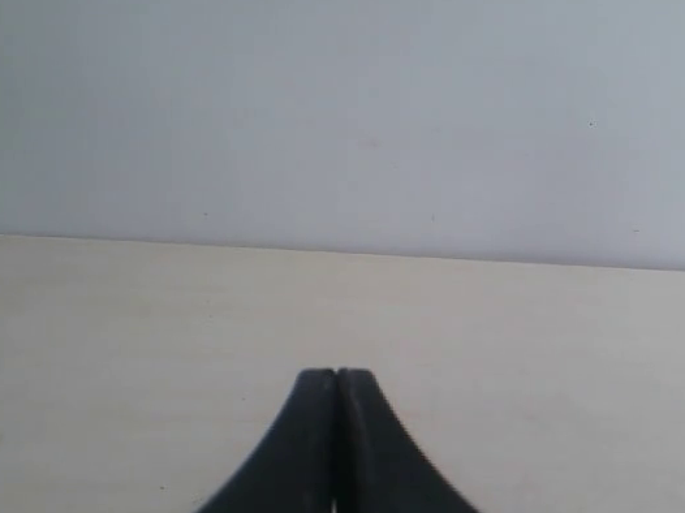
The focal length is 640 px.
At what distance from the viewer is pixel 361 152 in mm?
684

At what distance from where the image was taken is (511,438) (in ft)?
1.507

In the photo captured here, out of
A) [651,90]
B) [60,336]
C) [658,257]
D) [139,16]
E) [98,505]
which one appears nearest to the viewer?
[98,505]

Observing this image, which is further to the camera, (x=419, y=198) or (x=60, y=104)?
(x=419, y=198)

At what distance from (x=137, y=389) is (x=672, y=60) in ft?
1.991

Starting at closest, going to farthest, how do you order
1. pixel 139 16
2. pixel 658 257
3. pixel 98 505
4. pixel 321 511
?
pixel 321 511
pixel 98 505
pixel 139 16
pixel 658 257

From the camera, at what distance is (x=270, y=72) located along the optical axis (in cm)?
63.3

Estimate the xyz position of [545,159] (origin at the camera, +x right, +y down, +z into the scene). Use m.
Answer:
(0.223, -0.107, 0.709)

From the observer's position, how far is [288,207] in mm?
707

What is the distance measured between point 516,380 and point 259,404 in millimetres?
209

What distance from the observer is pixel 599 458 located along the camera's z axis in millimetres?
450

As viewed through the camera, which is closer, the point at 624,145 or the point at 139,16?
the point at 139,16

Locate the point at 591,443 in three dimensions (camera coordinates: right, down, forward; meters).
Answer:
(0.177, 0.133, 0.464)

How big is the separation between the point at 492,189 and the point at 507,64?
0.452ft

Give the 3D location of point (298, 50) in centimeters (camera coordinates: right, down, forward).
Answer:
(-4.3, -20.2, 62.6)

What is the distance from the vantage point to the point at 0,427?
42.1 cm

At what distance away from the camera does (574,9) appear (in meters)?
0.633

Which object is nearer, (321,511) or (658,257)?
(321,511)

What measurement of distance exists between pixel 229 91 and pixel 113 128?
0.124 meters

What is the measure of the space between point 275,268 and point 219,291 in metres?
0.074

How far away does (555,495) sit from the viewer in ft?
1.360

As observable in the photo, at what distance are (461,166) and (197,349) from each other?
35.5cm

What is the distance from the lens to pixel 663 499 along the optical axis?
0.422 metres
